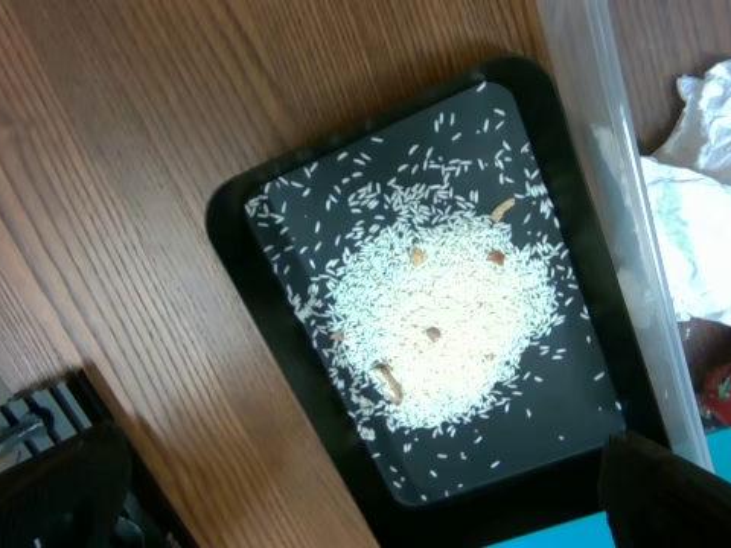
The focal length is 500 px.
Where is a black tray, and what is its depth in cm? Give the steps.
Pixel: (570, 401)
Edges: (298, 397), (607, 256)
Apparent size = √((607 − 298)² + (397 − 256)²) = 340 px
Actual size ≈ 20.8 cm
Depth = focal length × actual size ÷ apparent size = 500 × 20.8 ÷ 340 = 30.6 cm
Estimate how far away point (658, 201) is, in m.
0.228
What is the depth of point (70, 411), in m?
0.332
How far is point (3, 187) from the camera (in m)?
0.301
